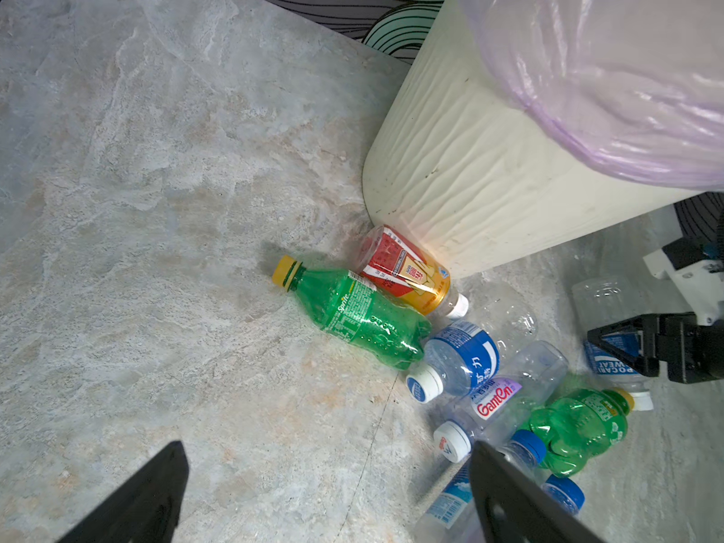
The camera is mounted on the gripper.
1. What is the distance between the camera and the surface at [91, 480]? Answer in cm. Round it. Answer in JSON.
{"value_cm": 21}
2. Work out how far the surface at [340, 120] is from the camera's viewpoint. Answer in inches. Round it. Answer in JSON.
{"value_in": 17}
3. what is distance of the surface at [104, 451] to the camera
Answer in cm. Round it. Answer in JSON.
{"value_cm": 22}
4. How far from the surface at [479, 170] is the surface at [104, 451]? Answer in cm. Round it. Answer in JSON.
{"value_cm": 36}
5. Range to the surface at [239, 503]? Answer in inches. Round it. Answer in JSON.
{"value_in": 10}
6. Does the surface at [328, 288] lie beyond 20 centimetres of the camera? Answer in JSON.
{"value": true}
